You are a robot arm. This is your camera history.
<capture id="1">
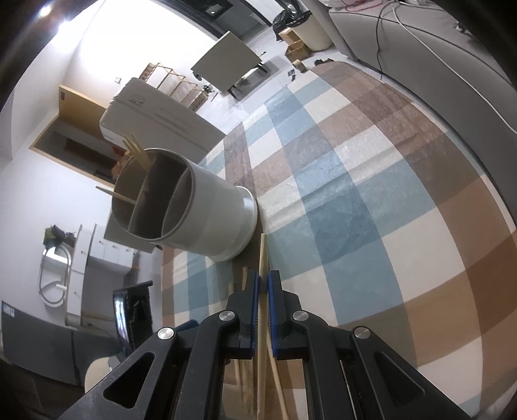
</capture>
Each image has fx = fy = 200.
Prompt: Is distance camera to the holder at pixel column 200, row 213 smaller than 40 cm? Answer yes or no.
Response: yes

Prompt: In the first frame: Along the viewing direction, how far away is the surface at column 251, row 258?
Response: 25.5 cm

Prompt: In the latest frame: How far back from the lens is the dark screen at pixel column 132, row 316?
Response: 13.5 cm

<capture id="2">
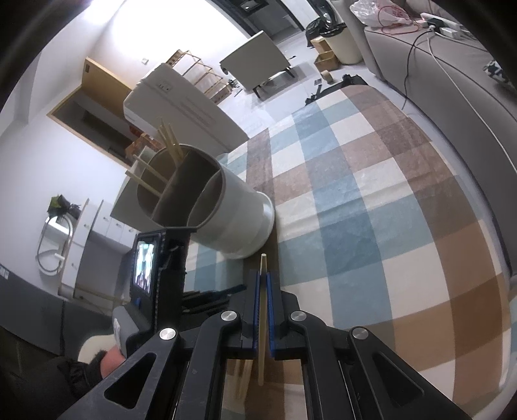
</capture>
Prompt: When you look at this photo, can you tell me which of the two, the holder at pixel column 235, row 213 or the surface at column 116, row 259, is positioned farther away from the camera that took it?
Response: the surface at column 116, row 259

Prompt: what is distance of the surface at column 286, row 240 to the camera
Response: 26.8 cm

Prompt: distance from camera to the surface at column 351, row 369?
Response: 5.6 cm

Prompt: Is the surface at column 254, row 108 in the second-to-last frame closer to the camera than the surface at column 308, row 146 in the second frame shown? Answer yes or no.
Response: no

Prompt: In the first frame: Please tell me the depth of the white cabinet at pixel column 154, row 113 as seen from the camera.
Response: 71.1 cm

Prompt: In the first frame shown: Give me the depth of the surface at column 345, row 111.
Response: 22.8 cm

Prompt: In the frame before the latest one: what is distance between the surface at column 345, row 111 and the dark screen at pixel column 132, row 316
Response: 34.5 cm

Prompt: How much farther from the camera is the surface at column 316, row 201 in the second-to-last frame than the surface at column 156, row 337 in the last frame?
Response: 15.7 cm

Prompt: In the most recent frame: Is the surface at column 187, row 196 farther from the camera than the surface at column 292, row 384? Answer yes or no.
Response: yes

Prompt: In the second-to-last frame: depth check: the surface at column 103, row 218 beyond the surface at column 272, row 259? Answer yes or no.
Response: yes

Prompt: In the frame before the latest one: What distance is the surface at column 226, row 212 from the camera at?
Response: 22.7 cm

